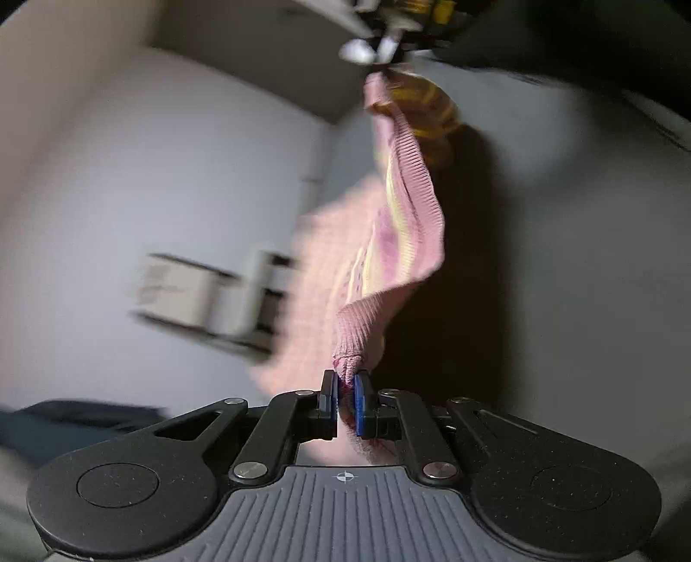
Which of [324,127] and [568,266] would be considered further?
[324,127]

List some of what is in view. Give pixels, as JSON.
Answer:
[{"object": "pink knitted sweater", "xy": [401, 241]}]

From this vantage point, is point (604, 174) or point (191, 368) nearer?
point (604, 174)

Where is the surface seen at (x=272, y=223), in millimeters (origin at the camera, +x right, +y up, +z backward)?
(-462, 462, -1918)

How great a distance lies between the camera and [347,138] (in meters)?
0.733

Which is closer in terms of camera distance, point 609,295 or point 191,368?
point 609,295

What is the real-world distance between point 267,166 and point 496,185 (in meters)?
1.980

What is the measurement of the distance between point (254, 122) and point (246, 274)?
54.82 inches

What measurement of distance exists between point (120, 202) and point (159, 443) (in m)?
1.872

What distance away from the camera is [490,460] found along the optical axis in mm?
61

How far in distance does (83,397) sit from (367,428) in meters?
1.594

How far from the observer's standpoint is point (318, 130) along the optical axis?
2380 millimetres

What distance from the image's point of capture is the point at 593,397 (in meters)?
0.175

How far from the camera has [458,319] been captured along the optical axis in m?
0.308

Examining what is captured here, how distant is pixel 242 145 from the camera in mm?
1934

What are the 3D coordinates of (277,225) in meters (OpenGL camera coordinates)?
(-0.436, 0.457, -1.937)

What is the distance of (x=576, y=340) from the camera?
20.1 cm

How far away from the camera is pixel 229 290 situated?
4.992ft
